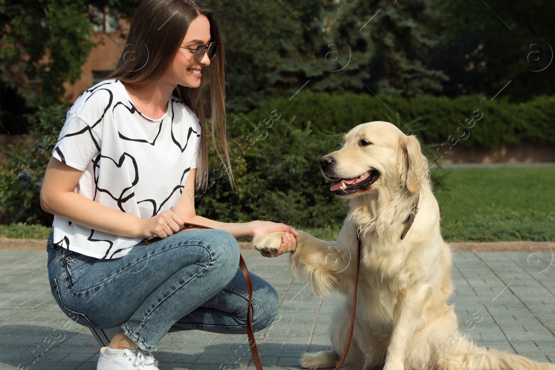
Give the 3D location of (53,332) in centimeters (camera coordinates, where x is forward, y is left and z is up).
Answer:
(488, 153, -101)

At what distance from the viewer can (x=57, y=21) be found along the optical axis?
18.8 meters

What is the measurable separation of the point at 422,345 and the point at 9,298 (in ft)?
11.9

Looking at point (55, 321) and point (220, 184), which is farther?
point (220, 184)

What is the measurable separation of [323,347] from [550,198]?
11417 mm

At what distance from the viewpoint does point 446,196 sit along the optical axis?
38.5ft

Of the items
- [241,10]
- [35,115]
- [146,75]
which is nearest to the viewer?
[146,75]

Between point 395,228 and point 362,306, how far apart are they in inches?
18.7

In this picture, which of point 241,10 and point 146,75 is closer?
point 146,75

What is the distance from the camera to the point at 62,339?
4.71 meters

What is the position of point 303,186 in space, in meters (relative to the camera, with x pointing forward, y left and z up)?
(10.03, -0.35, -0.02)

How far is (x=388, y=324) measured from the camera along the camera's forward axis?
3920mm

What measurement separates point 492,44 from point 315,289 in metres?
45.9

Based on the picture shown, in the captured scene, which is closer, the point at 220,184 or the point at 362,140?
the point at 362,140

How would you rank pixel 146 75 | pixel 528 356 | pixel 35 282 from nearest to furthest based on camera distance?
1. pixel 146 75
2. pixel 528 356
3. pixel 35 282

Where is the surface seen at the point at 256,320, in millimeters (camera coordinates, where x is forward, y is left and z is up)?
(3873, 115, -721)

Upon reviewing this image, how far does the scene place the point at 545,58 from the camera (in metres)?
42.9

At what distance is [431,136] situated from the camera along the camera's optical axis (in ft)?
101

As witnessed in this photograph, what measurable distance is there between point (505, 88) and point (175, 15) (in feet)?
140

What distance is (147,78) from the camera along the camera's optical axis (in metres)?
3.59

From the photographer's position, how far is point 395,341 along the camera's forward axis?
3840 mm

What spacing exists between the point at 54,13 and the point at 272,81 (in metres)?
14.3

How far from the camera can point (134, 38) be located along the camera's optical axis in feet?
11.8
